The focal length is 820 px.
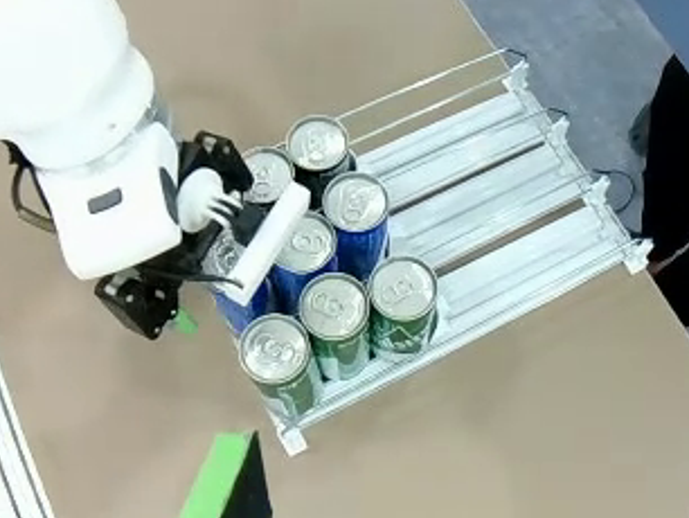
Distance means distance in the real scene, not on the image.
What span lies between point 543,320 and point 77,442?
1.443 ft

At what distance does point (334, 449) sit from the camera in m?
0.690

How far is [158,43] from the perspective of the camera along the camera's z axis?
33.82 inches

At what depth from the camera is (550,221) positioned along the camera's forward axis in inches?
29.89

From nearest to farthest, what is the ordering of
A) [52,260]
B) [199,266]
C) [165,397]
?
1. [199,266]
2. [165,397]
3. [52,260]

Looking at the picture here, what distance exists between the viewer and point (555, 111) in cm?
186.2

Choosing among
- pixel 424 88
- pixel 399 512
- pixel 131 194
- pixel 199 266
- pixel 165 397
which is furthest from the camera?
pixel 424 88

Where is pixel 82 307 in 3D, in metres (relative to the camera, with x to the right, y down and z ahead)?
(-0.251, 0.046, 0.749)

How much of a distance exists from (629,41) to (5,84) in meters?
1.841

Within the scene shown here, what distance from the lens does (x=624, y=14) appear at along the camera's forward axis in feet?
6.367

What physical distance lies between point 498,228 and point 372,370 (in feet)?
0.597

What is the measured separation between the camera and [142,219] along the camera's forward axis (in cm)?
42.9

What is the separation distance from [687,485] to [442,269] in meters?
0.301

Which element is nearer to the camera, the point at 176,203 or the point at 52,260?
the point at 176,203

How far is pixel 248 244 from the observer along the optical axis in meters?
0.468

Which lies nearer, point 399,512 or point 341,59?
point 399,512

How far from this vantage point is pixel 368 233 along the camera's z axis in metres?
0.616

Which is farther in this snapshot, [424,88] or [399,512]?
[424,88]

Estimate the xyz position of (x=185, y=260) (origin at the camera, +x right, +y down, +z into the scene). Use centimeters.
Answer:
(-9.7, 0.1, 48.9)

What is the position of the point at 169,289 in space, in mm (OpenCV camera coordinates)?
(-121, 21, 555)

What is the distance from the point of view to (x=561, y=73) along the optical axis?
74.29 inches

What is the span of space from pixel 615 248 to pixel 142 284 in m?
0.445

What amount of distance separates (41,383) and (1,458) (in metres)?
0.175
